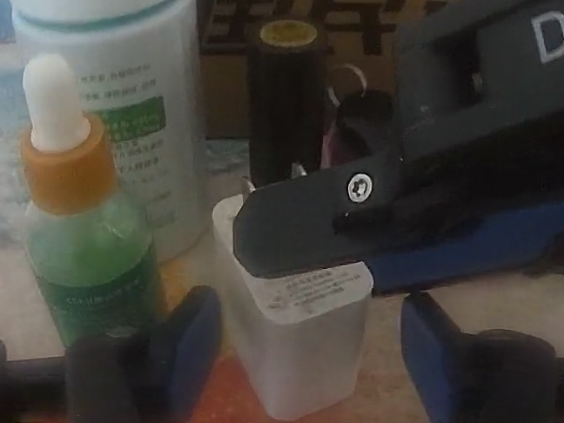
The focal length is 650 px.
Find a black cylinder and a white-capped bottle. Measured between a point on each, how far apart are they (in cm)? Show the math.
Black cylinder: at (284, 101), depth ≈ 17.1 cm
White-capped bottle: at (110, 49), depth ≈ 14.9 cm
Gap in the image plane ≈ 4.2 cm
Depth gap = 17.1 - 14.9 = 2.2 cm
Straight-line distance = sqrt(gap in the image plane^2 + depth gap^2) = sqrt(4.2^2 + 2.2^2) = 4.7 cm
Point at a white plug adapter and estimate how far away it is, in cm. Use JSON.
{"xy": [310, 345], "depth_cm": 14.1}
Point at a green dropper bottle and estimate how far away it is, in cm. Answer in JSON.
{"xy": [88, 223], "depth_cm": 13.2}
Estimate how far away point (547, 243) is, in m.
0.130
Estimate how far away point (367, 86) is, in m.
0.236
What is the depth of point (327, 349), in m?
0.146
